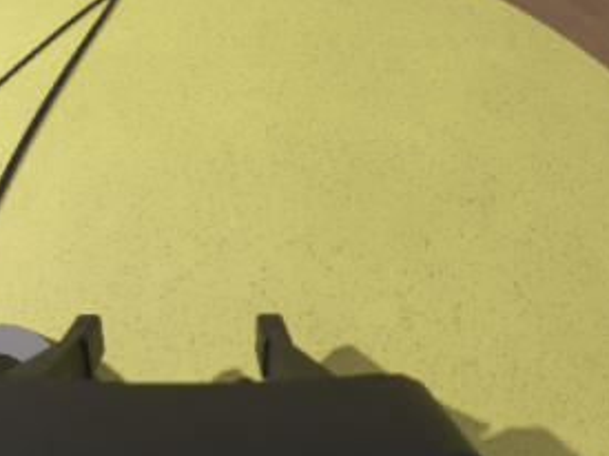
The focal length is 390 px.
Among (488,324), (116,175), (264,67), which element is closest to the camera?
(488,324)

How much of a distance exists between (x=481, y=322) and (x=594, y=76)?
21.1 cm

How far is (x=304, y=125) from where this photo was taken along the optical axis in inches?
7.82

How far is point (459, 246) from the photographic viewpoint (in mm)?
160

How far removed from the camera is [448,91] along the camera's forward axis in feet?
0.674

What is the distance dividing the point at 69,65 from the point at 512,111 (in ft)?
1.023

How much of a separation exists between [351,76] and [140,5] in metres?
0.221

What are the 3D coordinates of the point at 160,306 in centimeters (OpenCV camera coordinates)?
(-6.1, 3.4, 15.5)

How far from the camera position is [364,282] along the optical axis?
156mm

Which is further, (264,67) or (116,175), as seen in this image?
(264,67)

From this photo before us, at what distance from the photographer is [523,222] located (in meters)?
0.164

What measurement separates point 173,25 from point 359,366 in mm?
273

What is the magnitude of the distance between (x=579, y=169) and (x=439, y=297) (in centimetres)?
11.6

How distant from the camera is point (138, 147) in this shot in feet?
0.664

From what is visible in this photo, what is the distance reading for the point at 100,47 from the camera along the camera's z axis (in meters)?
0.267

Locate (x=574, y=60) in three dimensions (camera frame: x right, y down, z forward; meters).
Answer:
(0.200, -0.120, 0.220)

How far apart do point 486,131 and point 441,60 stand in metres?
0.059

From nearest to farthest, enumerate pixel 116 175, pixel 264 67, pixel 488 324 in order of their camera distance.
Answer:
1. pixel 488 324
2. pixel 116 175
3. pixel 264 67

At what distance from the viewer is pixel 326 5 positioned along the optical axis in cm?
25.7

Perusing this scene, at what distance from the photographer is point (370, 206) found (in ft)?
0.565

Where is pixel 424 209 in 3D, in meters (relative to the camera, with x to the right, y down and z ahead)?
(0.054, -0.009, 0.170)
